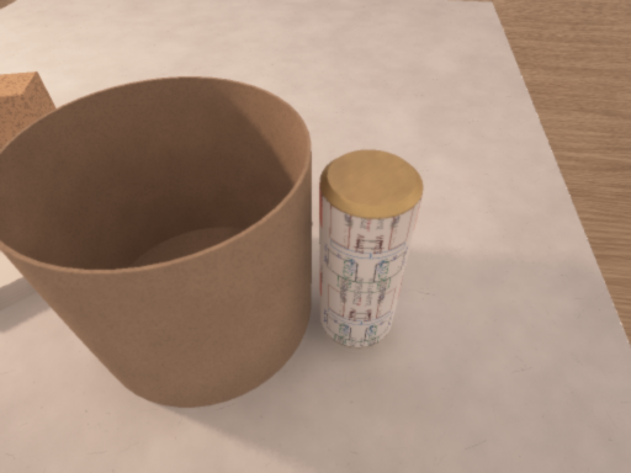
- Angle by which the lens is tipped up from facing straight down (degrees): 43°
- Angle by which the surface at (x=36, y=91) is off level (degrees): 90°
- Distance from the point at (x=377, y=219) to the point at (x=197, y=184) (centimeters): 19 cm
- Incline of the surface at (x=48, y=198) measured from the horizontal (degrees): 89°
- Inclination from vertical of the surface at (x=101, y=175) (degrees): 1°
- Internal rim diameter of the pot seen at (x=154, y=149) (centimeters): 16 cm
